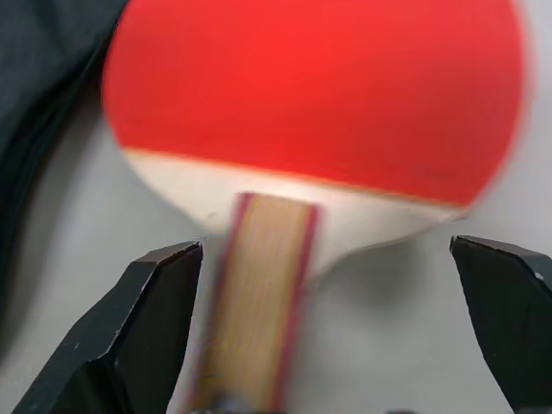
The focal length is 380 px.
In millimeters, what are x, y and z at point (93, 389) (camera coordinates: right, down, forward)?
(-28, 28, 58)

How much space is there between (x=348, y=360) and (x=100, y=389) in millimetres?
75

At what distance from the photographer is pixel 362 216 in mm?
106

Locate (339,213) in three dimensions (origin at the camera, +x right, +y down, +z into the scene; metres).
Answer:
(0.018, 0.002, 0.106)

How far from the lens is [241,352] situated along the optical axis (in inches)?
3.59

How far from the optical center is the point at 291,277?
9.8 cm

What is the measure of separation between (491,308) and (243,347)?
0.190 ft

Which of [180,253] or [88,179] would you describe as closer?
[180,253]

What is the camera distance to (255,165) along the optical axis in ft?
0.363

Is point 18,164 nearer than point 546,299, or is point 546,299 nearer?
point 546,299

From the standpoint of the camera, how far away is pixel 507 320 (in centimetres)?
7.8

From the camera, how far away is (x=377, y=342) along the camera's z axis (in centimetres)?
11.3

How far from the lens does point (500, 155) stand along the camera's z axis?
0.351 ft

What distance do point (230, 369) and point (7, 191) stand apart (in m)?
0.104

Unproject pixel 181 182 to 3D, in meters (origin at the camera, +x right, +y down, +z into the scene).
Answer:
(-0.027, -0.007, 0.111)

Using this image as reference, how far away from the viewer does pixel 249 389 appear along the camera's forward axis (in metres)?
0.088

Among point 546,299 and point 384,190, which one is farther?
point 384,190

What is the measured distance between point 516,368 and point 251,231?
68 mm

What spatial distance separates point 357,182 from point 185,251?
0.167 ft

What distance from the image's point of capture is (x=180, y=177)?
0.111m

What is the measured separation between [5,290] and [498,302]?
147 mm
